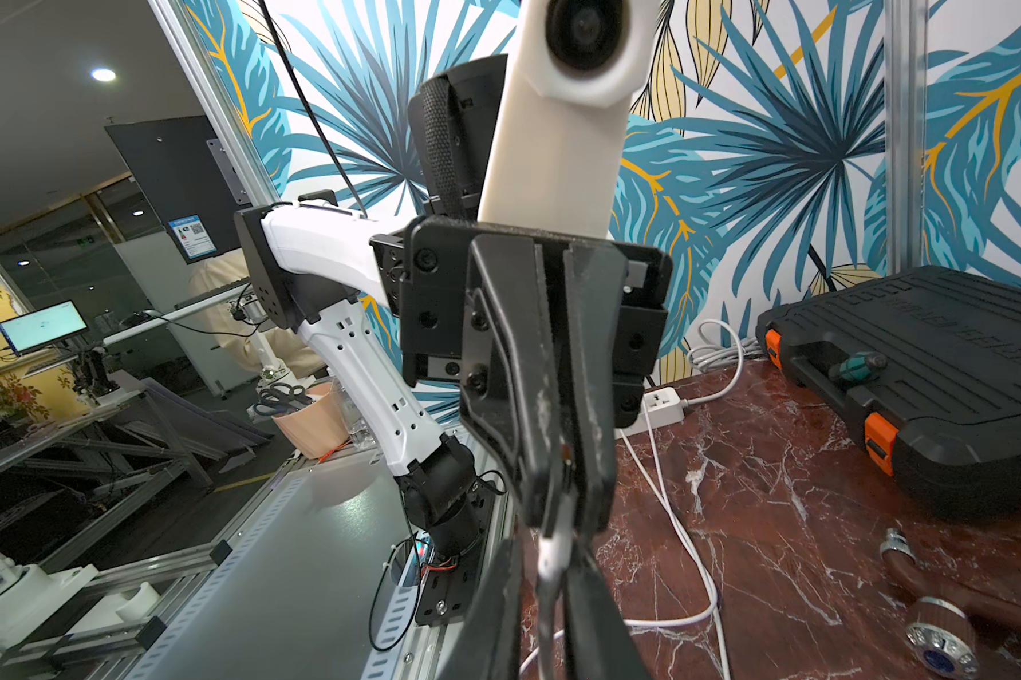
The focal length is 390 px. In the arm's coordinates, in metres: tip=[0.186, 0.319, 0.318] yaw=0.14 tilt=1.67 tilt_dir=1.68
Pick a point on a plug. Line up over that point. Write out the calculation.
Plug: pixel (556, 556)
Spot straight below the gripper: (542, 558)
Error right in the picture ≈ 0.008 m
Error up in the picture ≈ -0.016 m
Picture right, in the arm's axes = (cos(yaw), sin(yaw)) = (cos(0.14), sin(0.14)) = (0.990, 0.140)
Picture up, in the arm's axes = (-sin(yaw), cos(yaw)) = (-0.140, 0.990)
Move = error right × picture right + error up × picture up = 0.008 × (0.990, 0.140) + (-0.016) × (-0.140, 0.990) = (0.010, -0.015) m
Goal = tip + move = (0.186, 0.319) + (0.010, -0.015) = (0.196, 0.304) m
Length of the move = √(0.010² + (-0.015)²) = 0.018 m
Lined up to begin with (within 0.02 m)? 0.018 < 0.02, so yes
